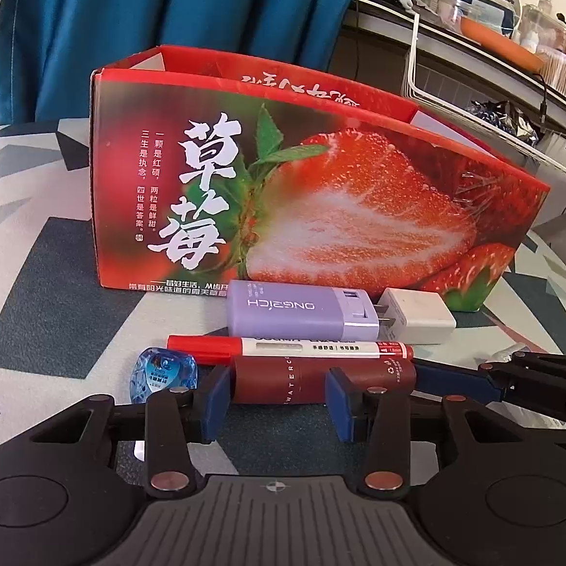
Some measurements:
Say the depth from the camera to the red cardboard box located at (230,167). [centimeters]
Approx. 16.9 centimeters.
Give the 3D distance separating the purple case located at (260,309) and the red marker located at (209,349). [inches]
Approx. 1.4 inches.
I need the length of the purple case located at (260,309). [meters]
Approx. 0.089 meters.
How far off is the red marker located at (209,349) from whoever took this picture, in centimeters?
Approx. 17.3 centimeters.
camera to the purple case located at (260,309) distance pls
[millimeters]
Approx. 193 millimeters.
